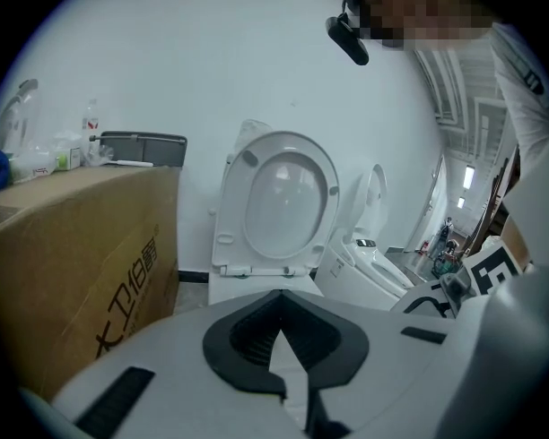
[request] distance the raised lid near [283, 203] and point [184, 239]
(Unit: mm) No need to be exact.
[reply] 543
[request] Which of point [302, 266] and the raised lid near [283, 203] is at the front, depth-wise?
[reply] raised lid near [283, 203]
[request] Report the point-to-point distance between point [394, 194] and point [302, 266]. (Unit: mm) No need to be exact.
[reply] 1312
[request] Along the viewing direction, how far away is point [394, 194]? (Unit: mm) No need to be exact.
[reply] 1066
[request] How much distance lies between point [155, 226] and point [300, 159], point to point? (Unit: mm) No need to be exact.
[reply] 456
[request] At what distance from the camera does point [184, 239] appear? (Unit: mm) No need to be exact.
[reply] 599
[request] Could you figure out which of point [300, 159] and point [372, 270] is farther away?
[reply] point [372, 270]
